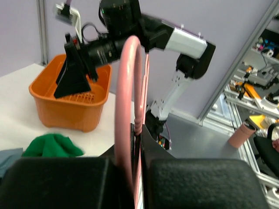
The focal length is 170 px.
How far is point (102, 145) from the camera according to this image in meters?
0.674

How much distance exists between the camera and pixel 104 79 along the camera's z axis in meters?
0.909

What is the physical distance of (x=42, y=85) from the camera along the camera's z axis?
69.7 centimetres

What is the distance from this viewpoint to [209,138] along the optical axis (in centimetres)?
88.7

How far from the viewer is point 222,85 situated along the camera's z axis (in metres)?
0.851

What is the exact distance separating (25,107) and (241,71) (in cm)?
106.2

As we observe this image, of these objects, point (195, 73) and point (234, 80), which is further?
point (234, 80)

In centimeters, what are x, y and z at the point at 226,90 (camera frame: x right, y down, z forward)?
(69.1, -13.0, 135.9)

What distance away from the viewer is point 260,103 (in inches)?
50.69

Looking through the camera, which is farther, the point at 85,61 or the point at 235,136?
the point at 235,136

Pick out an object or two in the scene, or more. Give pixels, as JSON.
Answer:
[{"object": "hanger", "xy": [129, 91]}]

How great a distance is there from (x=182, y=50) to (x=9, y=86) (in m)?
0.808

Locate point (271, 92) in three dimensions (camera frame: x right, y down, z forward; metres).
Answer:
(0.994, -0.103, 1.268)

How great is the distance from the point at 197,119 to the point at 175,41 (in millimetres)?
655

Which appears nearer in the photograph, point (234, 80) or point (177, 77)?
point (177, 77)

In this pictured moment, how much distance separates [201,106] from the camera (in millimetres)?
957

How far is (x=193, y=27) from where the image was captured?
0.751 metres

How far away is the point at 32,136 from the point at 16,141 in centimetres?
5.0
